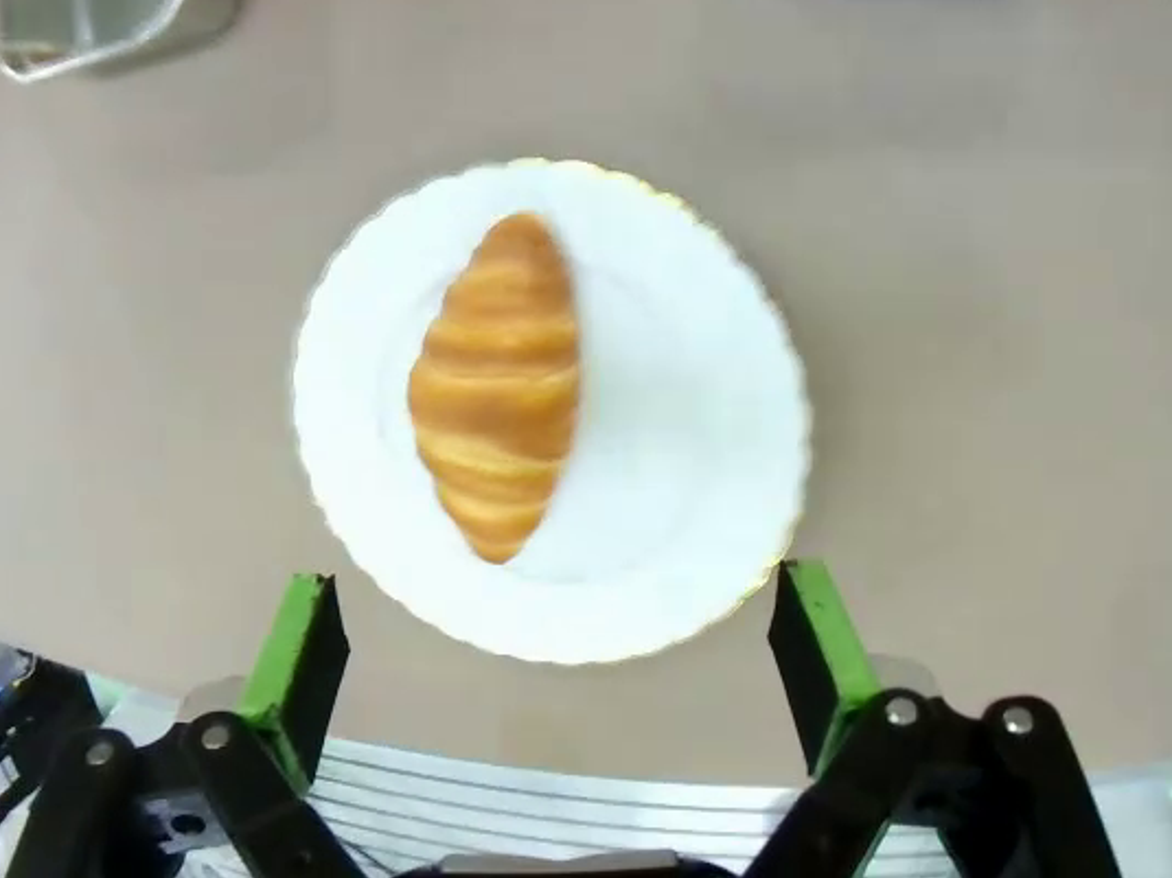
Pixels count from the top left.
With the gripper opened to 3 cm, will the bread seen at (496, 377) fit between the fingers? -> Nope
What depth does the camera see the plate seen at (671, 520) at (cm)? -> I'd estimate 32.4 cm.
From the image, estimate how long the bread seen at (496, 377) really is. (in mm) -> Around 136 mm, longest side.
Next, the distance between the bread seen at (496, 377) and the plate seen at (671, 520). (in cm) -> Around 9.9 cm.
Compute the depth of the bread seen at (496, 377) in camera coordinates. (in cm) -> About 29.2 cm from the camera.
